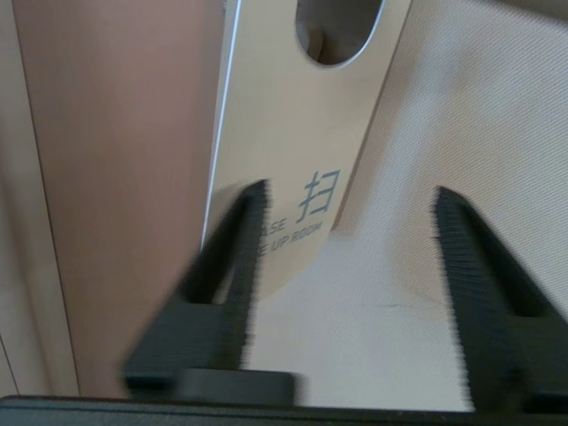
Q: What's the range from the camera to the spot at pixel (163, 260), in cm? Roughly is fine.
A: 40 centimetres
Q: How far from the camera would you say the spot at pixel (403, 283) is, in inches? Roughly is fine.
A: 8 inches
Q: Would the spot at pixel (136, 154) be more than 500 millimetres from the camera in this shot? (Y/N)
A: N
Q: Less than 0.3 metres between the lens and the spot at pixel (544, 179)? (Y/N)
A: Y
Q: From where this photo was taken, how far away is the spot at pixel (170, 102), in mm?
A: 309 millimetres
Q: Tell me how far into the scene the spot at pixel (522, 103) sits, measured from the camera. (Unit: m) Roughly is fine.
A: 0.15 metres
